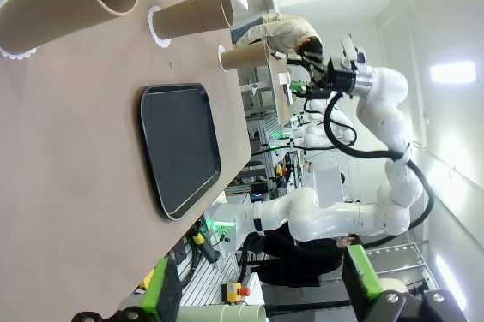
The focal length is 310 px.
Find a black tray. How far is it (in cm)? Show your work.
Position in the image: (179, 138)
Endpoints: (168, 84), (192, 205)
Size in the image = √((192 - 168)² + (205 - 84)²) = 123 px
Physical size ≈ 26.2 cm
Depth = focal length × physical size / size in the image = 310 × 26.2 / 123 = 66.0 cm
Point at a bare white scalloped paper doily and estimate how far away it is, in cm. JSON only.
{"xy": [164, 43], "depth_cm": 63.1}
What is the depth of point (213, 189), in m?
0.813
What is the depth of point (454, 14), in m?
2.573
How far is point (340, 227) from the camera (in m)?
1.015
